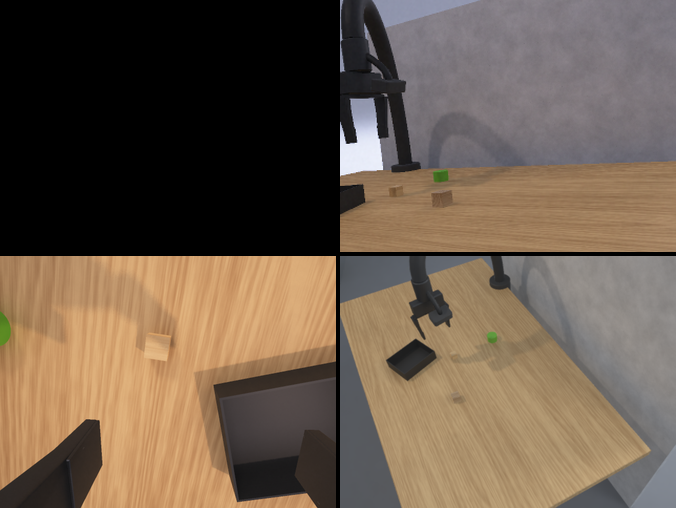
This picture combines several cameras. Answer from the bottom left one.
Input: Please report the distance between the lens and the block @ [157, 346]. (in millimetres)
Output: The depth is 189 millimetres.
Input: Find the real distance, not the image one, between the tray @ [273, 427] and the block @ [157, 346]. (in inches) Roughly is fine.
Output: ~5 inches
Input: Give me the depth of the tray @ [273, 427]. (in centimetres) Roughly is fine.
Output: 22 centimetres.
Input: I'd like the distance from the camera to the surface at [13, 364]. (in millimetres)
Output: 222 millimetres, roughly.
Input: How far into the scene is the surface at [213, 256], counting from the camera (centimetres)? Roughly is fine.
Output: It's 19 centimetres away.
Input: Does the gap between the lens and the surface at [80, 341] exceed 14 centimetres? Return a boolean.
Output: True
